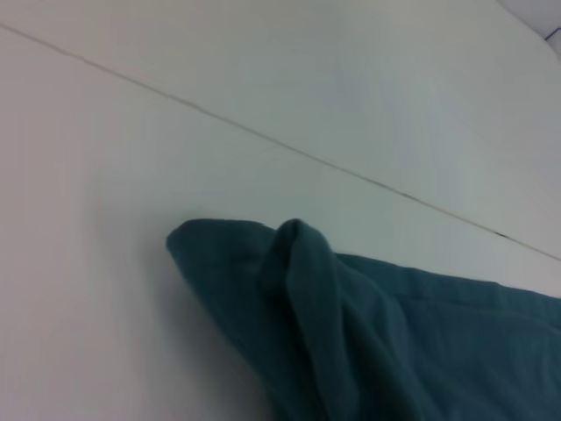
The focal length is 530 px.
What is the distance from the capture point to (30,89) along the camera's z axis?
242 millimetres

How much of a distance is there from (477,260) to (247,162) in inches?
7.80

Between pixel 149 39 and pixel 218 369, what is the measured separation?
0.637 feet

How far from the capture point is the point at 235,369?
0.738 feet

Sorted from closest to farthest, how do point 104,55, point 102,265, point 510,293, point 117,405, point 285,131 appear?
point 117,405 < point 102,265 < point 104,55 < point 285,131 < point 510,293

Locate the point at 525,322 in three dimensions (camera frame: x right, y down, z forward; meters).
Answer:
(0.171, 0.074, 0.369)

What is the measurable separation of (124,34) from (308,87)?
0.14 meters

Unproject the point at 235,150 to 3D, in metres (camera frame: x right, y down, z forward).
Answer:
(-0.022, -0.036, 0.301)

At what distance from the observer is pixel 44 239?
8.15 inches

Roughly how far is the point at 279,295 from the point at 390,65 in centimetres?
32.3

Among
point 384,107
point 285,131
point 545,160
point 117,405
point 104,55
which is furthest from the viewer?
point 545,160

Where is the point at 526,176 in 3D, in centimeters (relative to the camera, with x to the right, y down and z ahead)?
(25.5, -3.8, 54.7)

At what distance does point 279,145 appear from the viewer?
328 mm

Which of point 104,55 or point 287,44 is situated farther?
point 287,44

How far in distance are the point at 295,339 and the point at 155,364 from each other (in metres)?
0.07

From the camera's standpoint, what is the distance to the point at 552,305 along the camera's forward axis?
0.41 m

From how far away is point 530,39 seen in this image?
0.92 meters

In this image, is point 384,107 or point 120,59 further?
point 384,107

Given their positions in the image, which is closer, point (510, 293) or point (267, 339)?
point (267, 339)

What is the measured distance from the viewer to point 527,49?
86.8 centimetres

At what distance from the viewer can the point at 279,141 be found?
33.0cm

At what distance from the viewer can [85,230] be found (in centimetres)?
22.0

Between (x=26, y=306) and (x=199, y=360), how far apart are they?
0.07 m
